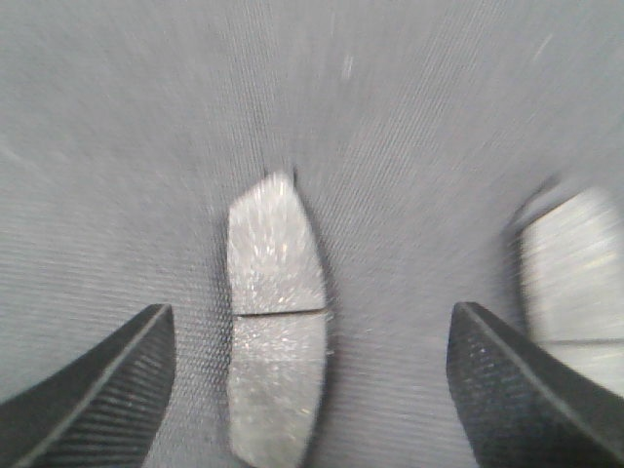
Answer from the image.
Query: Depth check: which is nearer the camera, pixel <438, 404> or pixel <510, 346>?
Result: Pixel <510, 346>.
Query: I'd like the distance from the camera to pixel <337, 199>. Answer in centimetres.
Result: 18.6 cm.
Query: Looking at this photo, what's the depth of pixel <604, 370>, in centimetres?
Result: 15.6 cm.
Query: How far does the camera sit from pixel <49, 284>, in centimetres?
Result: 19.4 cm.
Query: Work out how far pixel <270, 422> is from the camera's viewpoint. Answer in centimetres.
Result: 17.4 cm.
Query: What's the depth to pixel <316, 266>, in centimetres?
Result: 17.9 cm.
